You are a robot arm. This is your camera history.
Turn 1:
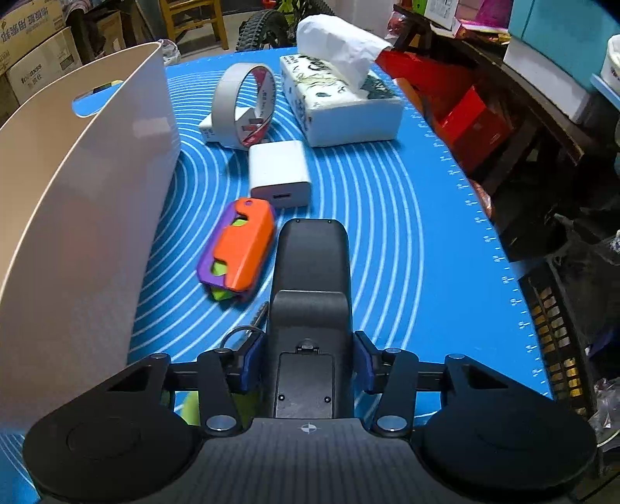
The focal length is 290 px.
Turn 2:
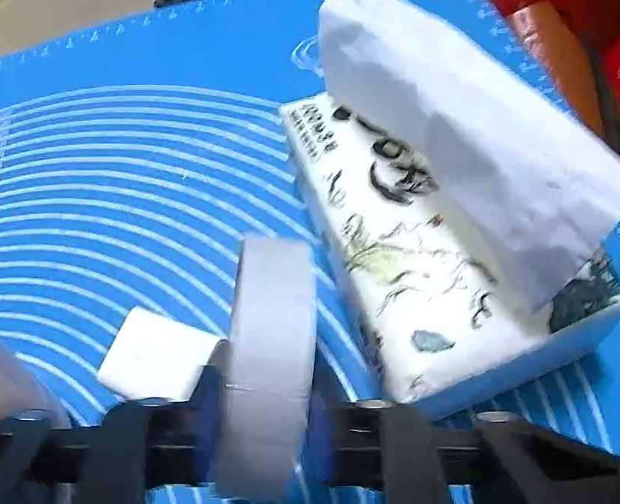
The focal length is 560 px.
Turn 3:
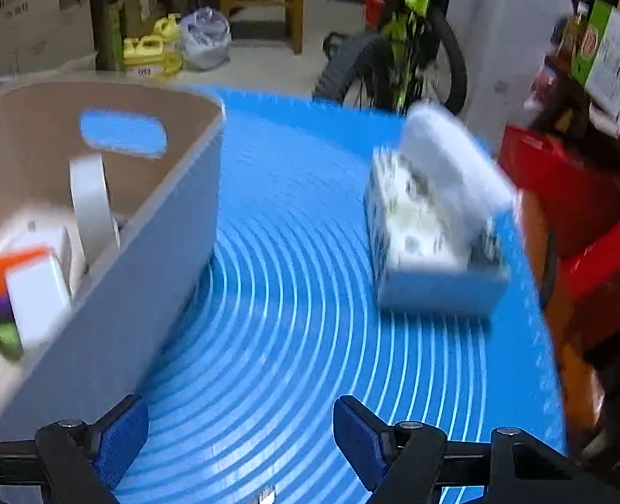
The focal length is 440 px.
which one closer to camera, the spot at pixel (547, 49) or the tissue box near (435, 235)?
The tissue box near (435, 235), it seems.
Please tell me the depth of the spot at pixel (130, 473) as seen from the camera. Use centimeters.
Depth: 21.0 centimeters.
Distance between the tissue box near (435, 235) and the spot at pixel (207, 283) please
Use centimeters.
My estimate is 16.5 centimeters.
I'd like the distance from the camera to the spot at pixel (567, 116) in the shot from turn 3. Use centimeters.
103.9 centimeters, roughly.
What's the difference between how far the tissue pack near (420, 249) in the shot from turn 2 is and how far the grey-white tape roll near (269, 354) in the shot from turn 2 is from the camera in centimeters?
Around 6.0 centimeters deeper.
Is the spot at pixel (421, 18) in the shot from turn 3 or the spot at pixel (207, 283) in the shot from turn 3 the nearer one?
The closer one is the spot at pixel (207, 283) in the shot from turn 3.
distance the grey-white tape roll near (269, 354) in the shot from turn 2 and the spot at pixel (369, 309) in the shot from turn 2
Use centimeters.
They're about 6.3 centimeters apart.
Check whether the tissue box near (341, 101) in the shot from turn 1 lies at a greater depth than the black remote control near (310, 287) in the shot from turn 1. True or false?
True.
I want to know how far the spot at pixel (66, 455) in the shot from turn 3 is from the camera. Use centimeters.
The depth is 6.9 centimeters.
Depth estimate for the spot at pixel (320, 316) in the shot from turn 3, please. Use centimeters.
Approximately 31.0 centimeters.
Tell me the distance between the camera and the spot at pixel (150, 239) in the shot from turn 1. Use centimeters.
Close to 19.2 centimeters.
